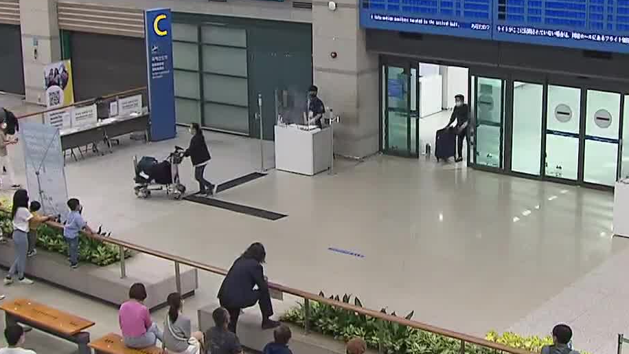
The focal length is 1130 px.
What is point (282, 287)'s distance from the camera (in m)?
11.3

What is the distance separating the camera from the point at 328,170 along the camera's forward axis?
19271mm

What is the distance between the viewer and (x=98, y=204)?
690 inches

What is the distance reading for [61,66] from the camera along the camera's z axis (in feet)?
73.6

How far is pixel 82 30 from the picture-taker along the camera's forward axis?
2378 centimetres

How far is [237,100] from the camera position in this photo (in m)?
22.0

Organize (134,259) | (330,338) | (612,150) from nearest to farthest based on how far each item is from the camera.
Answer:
1. (330,338)
2. (134,259)
3. (612,150)

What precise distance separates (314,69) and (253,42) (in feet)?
6.03

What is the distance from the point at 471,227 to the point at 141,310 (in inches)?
256

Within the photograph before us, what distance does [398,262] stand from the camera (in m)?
14.7

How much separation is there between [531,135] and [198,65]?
7300 mm

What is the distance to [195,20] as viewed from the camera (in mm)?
22171

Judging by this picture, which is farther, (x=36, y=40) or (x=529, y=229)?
(x=36, y=40)

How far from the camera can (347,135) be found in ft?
65.2

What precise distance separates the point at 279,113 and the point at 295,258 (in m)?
5.32

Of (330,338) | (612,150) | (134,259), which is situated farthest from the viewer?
(612,150)

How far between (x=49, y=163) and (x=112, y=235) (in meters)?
2.05

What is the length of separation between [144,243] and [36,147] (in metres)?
2.09

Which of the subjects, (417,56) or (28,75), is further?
(28,75)

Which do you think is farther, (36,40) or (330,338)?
(36,40)

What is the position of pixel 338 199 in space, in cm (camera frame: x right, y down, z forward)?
(39, 35, 1764)

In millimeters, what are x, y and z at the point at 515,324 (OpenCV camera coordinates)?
(2257, 1658, 12606)

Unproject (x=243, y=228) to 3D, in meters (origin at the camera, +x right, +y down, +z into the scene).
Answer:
(-1.01, 0.73, 16.28)
